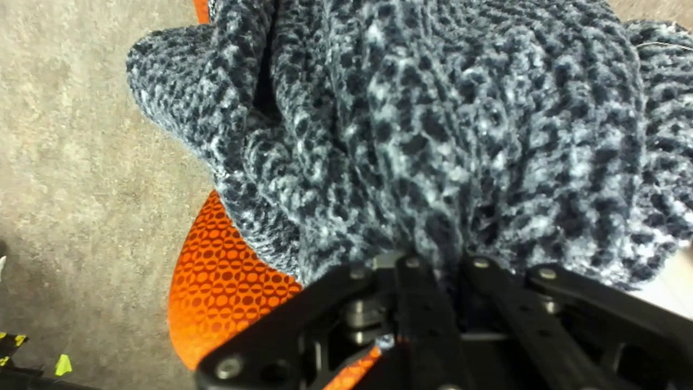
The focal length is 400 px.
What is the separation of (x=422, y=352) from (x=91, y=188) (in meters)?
1.768

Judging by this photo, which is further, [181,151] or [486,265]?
[181,151]

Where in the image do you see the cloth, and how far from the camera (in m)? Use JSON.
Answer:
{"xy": [433, 135], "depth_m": 0.130}

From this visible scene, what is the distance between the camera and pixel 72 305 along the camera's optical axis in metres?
1.936

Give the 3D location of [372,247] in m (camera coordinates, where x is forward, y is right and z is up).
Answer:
(0.146, 0.009, -0.019)

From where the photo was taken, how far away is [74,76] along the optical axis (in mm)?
1275

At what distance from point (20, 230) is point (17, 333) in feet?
2.665

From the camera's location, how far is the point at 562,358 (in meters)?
0.078

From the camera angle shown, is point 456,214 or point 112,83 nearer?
point 456,214

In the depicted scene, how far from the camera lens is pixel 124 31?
1185mm

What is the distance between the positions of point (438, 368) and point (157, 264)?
1905mm

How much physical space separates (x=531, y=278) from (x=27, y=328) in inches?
105.42

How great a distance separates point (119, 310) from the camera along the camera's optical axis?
194.0 centimetres

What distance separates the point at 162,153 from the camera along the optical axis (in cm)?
142.6

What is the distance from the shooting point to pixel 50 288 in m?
1.874

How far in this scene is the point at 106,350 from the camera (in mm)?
2132

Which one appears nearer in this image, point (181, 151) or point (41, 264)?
point (181, 151)

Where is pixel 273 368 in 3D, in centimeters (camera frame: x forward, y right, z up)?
(8.7, -1.6, -3.8)
